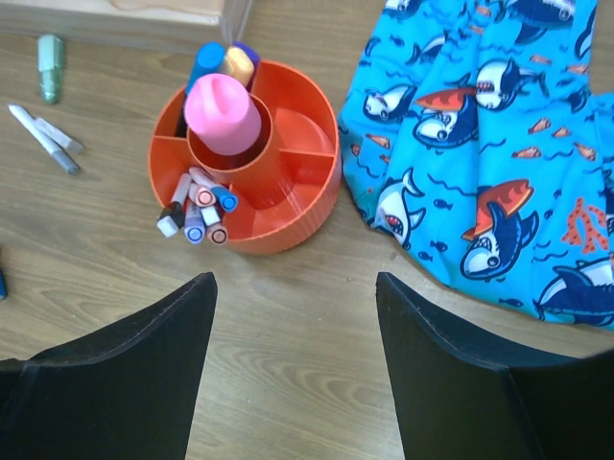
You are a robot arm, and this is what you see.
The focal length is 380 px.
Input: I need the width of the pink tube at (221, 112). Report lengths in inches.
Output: 2.0 inches
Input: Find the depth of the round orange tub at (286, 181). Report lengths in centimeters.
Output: 31.9 centimeters
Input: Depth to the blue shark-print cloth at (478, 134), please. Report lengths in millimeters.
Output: 324 millimeters
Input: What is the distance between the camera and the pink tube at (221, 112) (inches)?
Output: 8.8 inches
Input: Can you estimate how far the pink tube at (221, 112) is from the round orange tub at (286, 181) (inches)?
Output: 4.1 inches
